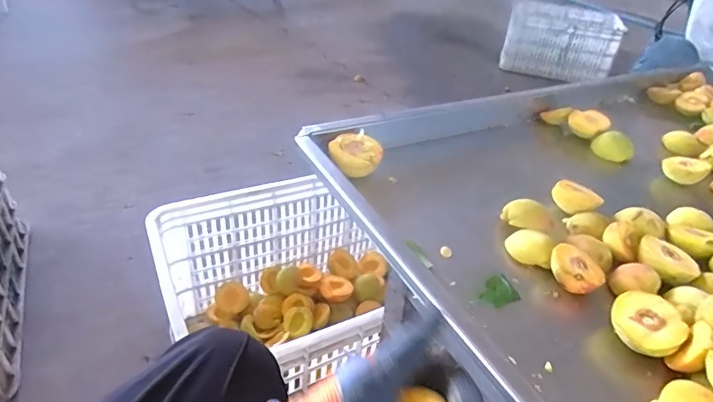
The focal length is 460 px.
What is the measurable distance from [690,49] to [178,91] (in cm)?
150.5

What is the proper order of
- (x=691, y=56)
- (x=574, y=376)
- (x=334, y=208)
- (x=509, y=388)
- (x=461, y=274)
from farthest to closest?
(x=691, y=56), (x=334, y=208), (x=461, y=274), (x=574, y=376), (x=509, y=388)

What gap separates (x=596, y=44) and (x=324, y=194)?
181.1cm

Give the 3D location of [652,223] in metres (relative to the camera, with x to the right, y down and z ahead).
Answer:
(0.373, 0.028, 0.582)

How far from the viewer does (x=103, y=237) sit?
105.7 cm

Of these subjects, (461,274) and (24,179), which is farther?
(24,179)

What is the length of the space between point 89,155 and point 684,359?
1.40 metres

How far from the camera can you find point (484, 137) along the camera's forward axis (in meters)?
0.81

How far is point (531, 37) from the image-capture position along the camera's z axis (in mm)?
2136

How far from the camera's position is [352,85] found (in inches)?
76.43

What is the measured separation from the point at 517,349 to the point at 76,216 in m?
1.07

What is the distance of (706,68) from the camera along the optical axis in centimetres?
108.5

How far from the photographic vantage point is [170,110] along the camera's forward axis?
150.0 centimetres

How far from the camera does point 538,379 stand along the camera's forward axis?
0.42 m

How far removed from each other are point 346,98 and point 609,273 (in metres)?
1.47

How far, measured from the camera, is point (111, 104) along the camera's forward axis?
1.54 metres

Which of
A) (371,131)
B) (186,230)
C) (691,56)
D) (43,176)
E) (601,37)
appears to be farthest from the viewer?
(601,37)

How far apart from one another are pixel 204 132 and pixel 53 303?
27.30 inches

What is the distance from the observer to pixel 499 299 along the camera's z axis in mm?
491

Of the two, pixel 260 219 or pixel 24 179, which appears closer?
pixel 260 219

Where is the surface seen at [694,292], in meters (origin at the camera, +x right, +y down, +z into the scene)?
(0.361, 0.097, 0.492)

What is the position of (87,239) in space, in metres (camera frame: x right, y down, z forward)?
(-0.612, 0.087, 1.052)

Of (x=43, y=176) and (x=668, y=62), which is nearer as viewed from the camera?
(x=668, y=62)
